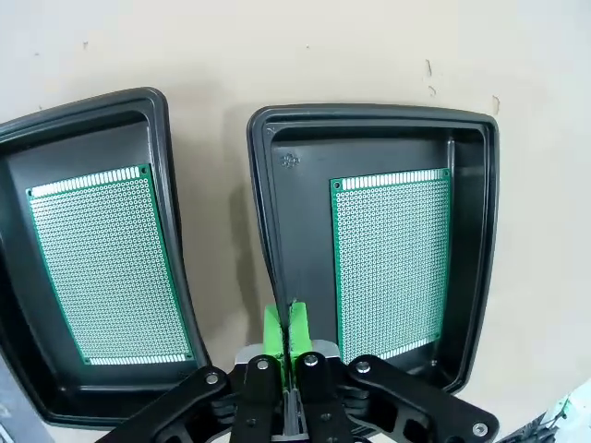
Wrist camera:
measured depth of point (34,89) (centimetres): 13
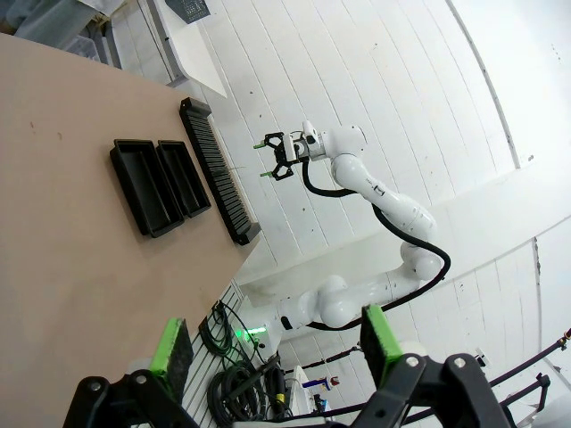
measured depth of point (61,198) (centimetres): 37
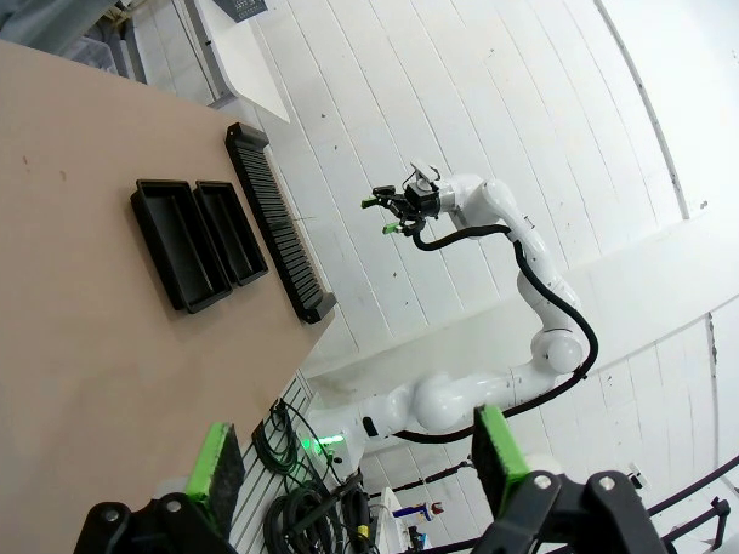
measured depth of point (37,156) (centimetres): 36
